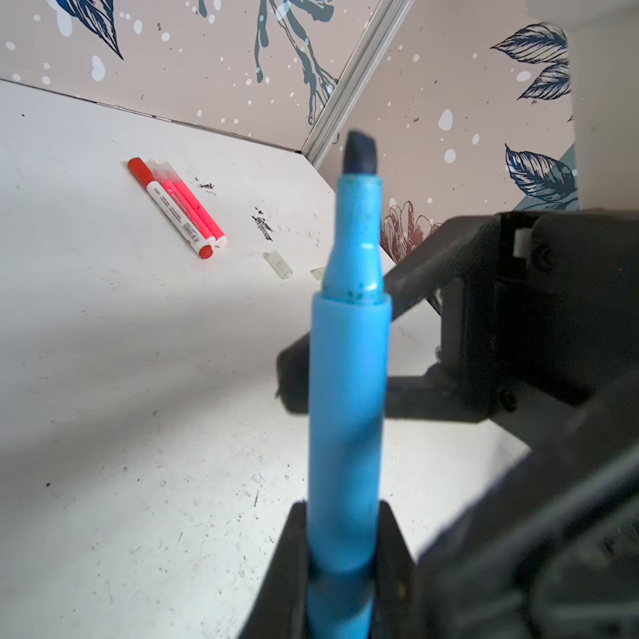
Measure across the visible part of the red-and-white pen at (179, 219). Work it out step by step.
True size: about 14.9 cm
Edge pixels: (131, 159), (209, 256)
Size in the image = sqrt((209 - 131)^2 + (256 - 159)^2) = 124 px
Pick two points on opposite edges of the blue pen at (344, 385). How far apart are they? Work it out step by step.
True size: about 1.4 cm
Edge pixels: (309, 383), (385, 388)
Size in the image = sqrt((385 - 309)^2 + (388 - 383)^2) = 76 px
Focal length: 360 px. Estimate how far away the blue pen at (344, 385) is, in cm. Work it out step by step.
Distance = focal length * true size / size in the image = 360 * 1.4 / 76 = 6.6 cm
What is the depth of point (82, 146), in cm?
40.1
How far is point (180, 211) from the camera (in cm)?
40.7
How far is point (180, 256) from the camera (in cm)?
38.3
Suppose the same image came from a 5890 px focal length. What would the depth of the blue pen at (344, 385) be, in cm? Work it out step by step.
Distance = focal length * true size / size in the image = 5890 * 1.4 / 76 = 108.5 cm
